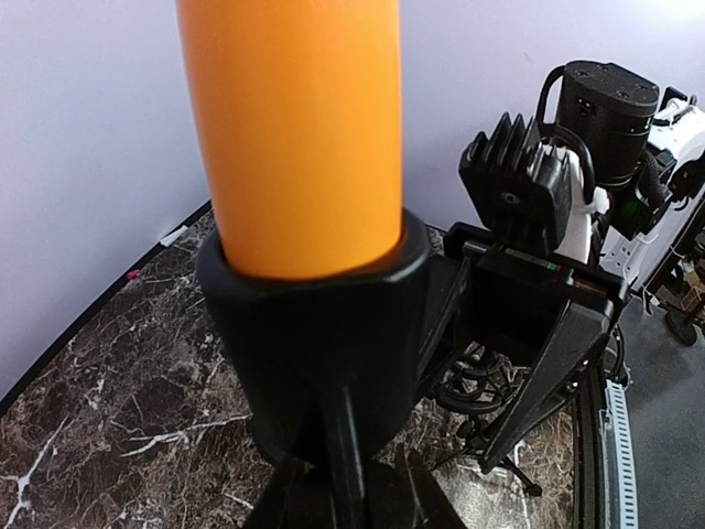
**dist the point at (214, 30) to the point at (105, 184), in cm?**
They're about 51.7 centimeters apart.

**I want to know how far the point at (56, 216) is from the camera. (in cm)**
37.5 centimeters or so.

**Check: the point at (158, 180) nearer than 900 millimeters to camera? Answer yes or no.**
Yes

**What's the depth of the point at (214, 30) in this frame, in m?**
That's 0.039 meters.

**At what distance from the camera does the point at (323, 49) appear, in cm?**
4.1 centimeters or so.

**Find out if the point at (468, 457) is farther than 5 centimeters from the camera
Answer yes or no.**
Yes

